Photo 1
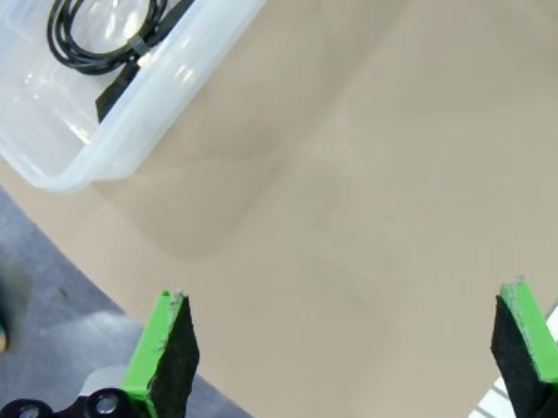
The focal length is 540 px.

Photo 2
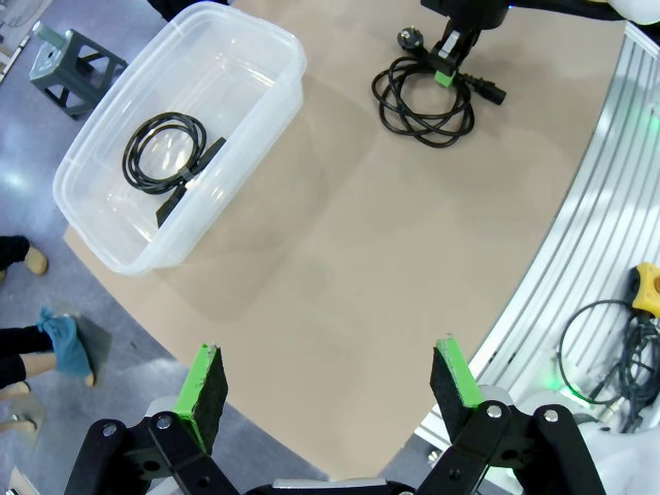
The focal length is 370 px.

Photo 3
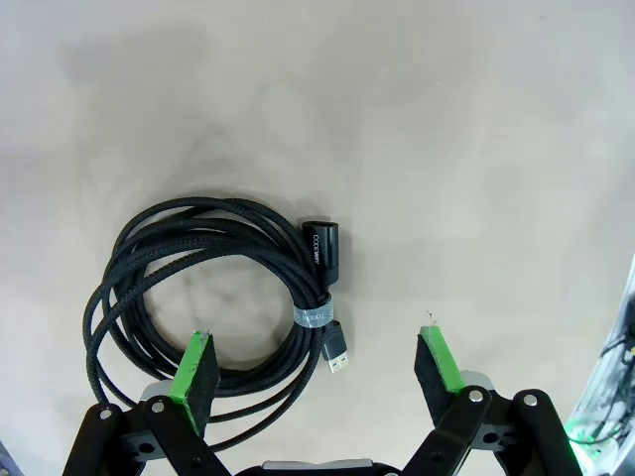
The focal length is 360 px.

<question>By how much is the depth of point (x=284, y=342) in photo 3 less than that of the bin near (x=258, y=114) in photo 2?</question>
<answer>17.3 cm</answer>
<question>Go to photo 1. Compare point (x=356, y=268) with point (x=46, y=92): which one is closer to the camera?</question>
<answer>point (x=356, y=268)</answer>
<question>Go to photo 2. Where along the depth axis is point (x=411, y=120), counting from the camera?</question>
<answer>~45.8 cm</answer>
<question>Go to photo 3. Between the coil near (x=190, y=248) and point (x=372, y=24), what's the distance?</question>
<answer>~13.8 cm</answer>
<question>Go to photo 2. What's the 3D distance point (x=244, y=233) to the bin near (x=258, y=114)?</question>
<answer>~16.1 cm</answer>
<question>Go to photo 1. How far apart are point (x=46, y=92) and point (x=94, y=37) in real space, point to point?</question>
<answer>~7.5 cm</answer>
